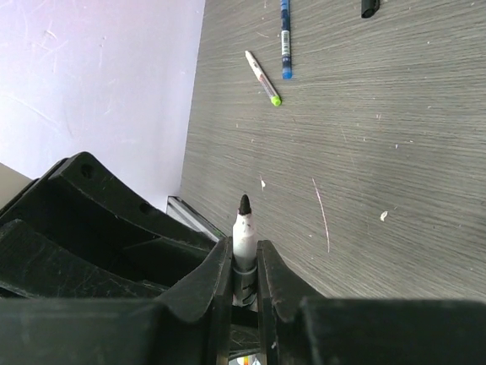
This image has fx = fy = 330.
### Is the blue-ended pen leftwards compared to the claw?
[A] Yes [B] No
[B] No

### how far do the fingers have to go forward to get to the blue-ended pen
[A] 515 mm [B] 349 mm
[B] 349 mm

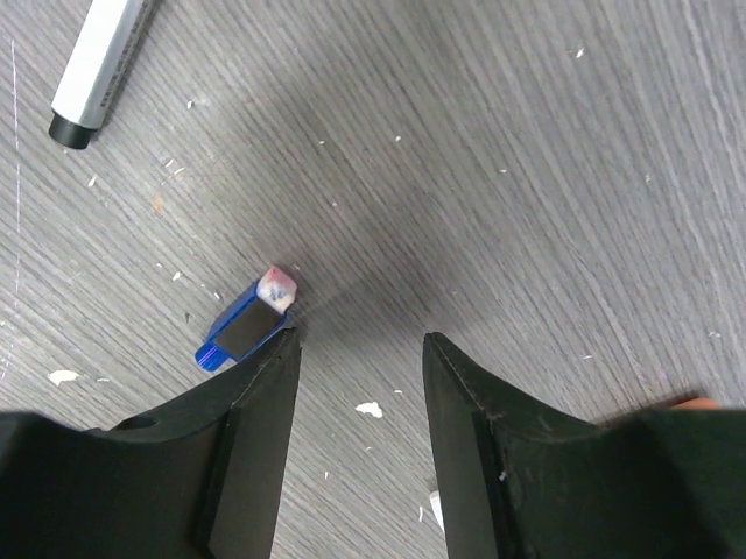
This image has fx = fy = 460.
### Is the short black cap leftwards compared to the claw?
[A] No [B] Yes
[B] Yes

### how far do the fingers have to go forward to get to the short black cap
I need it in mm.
18 mm.

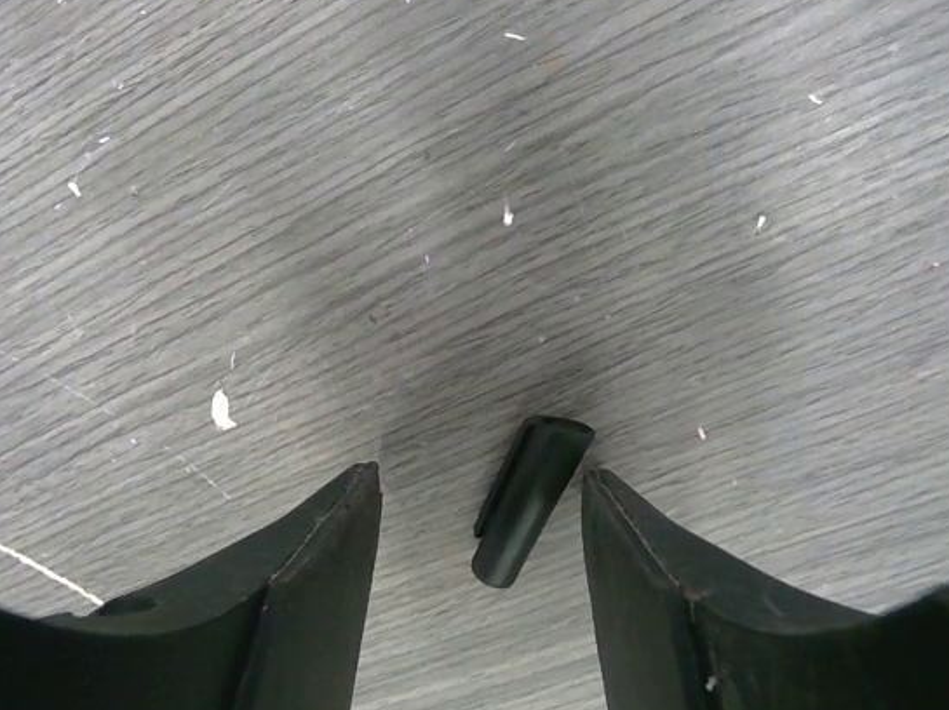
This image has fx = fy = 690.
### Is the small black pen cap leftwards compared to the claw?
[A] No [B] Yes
[A] No

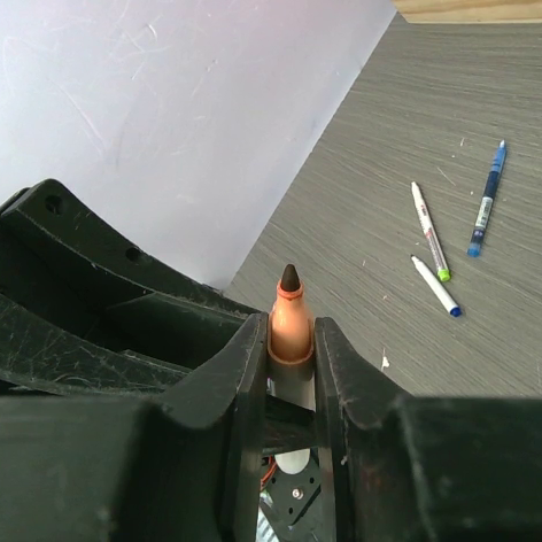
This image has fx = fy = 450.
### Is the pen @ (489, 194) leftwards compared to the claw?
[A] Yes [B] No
[B] No

